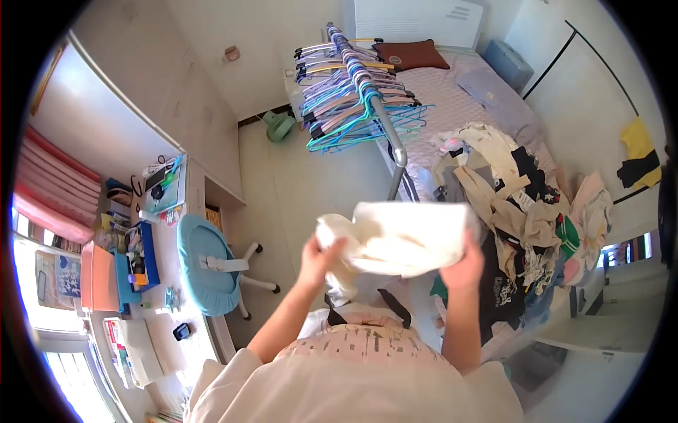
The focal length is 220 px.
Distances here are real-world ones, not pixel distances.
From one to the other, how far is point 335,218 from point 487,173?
64.8 centimetres

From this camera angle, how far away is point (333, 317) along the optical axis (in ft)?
1.45

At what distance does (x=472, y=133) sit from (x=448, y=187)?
0.932 ft

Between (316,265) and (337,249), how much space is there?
0.05 m

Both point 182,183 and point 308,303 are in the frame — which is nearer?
point 308,303

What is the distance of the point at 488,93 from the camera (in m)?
0.97

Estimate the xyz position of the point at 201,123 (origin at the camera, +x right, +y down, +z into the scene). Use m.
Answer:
(-0.851, -0.536, 1.002)

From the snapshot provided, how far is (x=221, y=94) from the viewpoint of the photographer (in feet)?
3.74

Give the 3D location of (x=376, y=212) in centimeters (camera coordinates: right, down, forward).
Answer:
(6.6, -0.3, 45.0)

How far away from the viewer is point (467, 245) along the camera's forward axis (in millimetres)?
284

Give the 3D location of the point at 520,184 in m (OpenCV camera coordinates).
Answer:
(0.708, -0.119, 0.660)

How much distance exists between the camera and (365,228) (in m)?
0.54

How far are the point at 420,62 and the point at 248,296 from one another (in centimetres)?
189.0

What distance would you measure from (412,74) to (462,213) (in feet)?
3.82

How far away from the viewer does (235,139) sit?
57.47 inches

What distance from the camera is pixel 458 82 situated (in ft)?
3.41

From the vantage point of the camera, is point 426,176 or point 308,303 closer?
point 308,303

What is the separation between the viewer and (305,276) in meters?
0.37

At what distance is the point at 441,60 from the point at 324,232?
1415 mm

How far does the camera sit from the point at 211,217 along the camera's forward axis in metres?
1.24
